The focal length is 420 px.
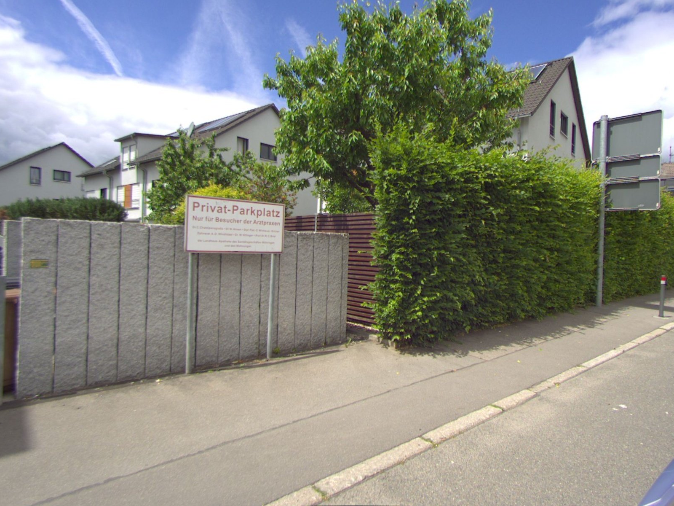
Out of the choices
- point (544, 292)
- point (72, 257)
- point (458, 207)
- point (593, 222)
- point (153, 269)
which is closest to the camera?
point (72, 257)

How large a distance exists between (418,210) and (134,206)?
29.3 metres

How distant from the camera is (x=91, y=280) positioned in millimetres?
4236

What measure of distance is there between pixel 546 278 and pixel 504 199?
2.55 metres

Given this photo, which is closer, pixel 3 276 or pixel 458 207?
pixel 3 276

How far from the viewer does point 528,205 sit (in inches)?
284

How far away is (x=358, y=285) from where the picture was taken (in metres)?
7.21

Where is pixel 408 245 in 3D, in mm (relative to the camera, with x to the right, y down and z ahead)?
(1002, -103, 5754)

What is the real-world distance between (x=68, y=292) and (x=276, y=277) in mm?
2169

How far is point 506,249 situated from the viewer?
7.27 m

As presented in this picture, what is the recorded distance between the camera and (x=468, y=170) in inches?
248

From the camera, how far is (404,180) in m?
5.61

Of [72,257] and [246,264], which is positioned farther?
[246,264]

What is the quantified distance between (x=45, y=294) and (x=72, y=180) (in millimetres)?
48044

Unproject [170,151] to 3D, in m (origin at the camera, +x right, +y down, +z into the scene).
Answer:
(-8.24, -4.84, 21.09)

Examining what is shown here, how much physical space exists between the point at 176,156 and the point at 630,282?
20.1 metres

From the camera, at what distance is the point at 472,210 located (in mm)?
6474

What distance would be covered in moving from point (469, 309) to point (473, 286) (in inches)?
18.5

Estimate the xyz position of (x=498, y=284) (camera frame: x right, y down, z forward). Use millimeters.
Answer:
(2707, 505, 6907)

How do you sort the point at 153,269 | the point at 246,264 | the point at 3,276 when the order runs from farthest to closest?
1. the point at 246,264
2. the point at 153,269
3. the point at 3,276

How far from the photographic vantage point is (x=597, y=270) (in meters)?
10.2

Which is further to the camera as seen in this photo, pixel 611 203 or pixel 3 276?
pixel 611 203

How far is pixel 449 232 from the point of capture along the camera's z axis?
19.6ft
